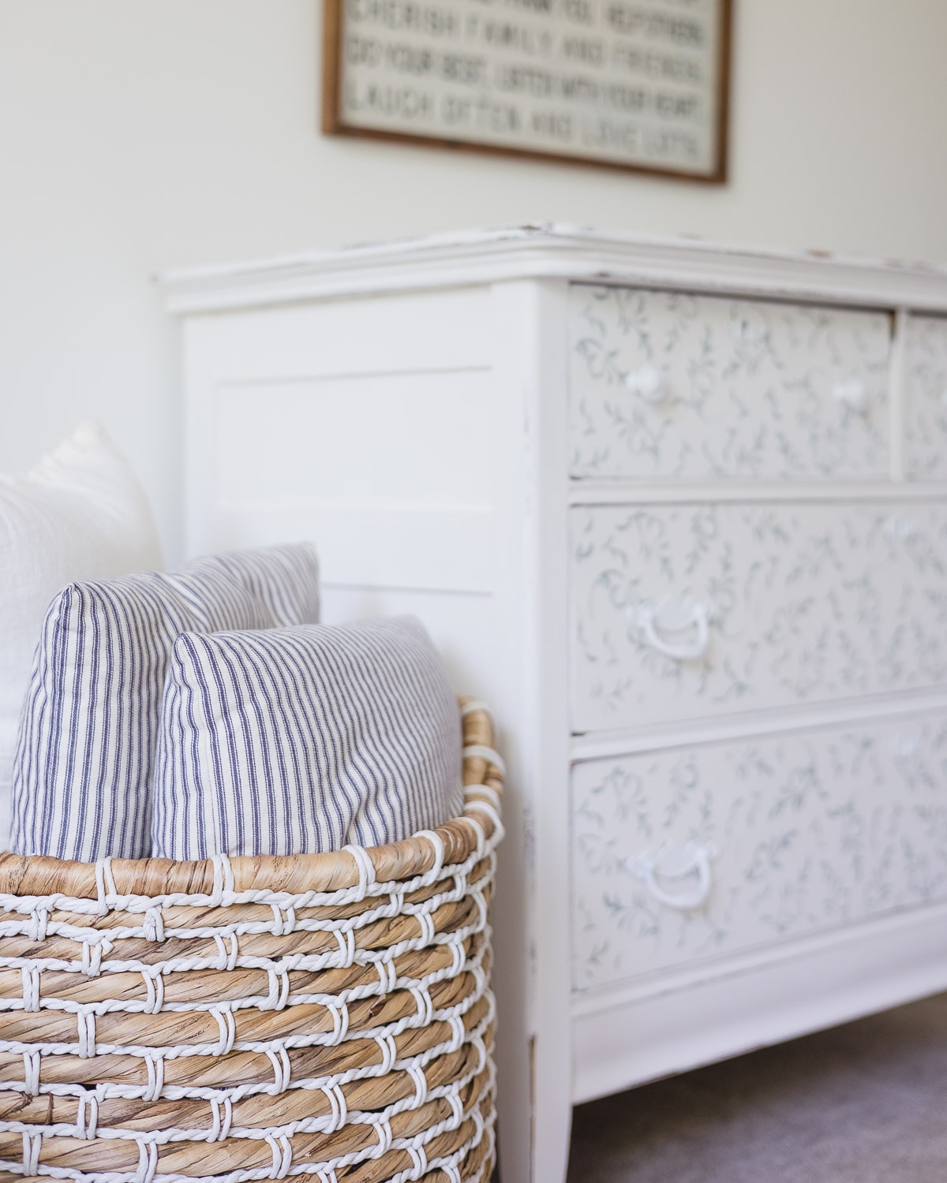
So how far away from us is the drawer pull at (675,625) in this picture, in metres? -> The range from the camera to the drawer pull at (675,625) is 1.720 m.
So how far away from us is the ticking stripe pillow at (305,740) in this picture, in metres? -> The range from the camera to the ticking stripe pillow at (305,740) is 1.367 m.
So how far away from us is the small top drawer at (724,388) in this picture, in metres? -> The range from the camera to the small top drawer at (724,388) is 1.747 m.
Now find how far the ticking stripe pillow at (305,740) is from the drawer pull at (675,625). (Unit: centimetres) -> The real-world distance between the drawer pull at (675,625) and the ticking stripe pillow at (305,740) is approximately 48.4 cm.
